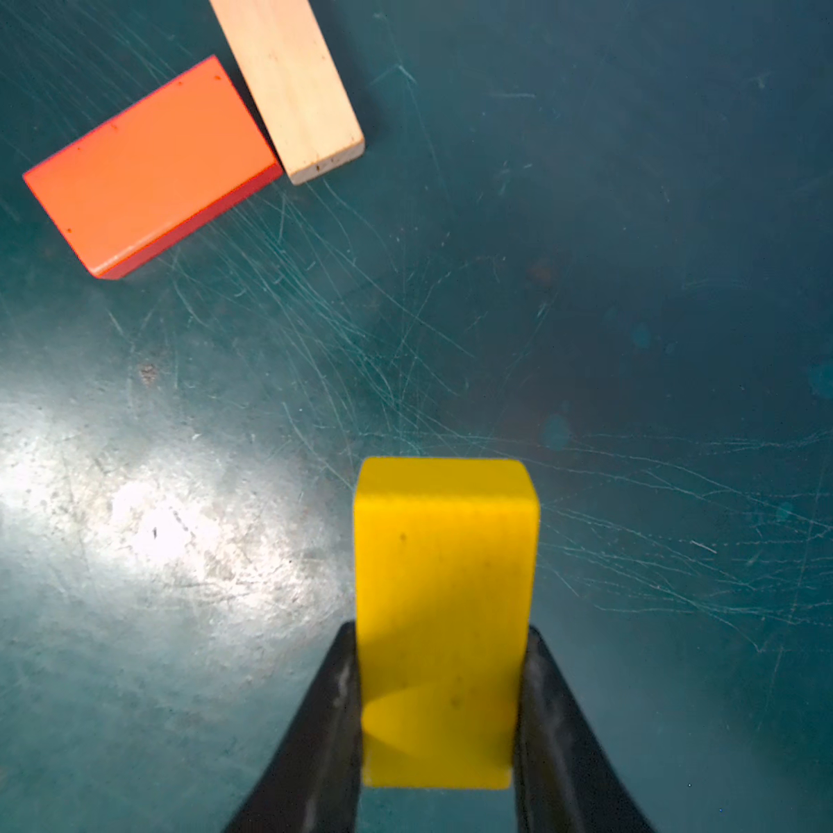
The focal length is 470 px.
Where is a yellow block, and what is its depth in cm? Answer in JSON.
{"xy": [444, 516], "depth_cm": 7.1}
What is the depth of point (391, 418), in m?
0.165
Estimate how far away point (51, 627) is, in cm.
15.6
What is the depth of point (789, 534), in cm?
19.9
